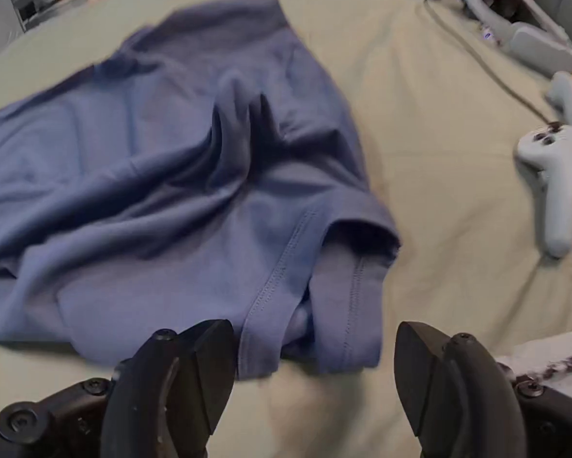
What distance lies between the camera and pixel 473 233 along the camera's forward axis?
0.148 meters

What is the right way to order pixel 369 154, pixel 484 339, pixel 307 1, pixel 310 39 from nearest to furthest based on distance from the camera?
pixel 484 339
pixel 369 154
pixel 310 39
pixel 307 1

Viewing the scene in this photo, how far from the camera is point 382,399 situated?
0.367 feet

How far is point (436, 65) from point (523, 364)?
0.301 m

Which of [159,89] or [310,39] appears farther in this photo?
[310,39]

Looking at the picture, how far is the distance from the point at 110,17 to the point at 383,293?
70.0cm

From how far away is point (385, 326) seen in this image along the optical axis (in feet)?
0.422

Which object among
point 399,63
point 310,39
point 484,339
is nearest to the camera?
point 484,339

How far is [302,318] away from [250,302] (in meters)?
0.028

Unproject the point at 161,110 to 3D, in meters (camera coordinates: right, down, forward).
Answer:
(-0.109, -0.097, 0.206)

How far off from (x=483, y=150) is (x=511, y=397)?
0.203 metres

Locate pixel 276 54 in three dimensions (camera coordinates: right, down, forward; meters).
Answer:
(-0.013, -0.167, 0.229)

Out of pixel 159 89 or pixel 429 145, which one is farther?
pixel 159 89

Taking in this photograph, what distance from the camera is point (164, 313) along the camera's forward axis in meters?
0.142

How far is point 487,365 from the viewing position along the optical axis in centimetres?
5.9

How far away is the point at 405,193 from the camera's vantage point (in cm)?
16.5

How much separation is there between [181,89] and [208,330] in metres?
0.200

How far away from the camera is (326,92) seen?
193 millimetres

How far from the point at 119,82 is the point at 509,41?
0.531 meters

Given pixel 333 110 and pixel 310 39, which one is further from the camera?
pixel 310 39

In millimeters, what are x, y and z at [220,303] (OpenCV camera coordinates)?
(-35, 40, 141)

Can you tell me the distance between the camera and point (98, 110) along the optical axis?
218 millimetres

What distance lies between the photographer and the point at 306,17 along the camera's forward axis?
0.981 ft
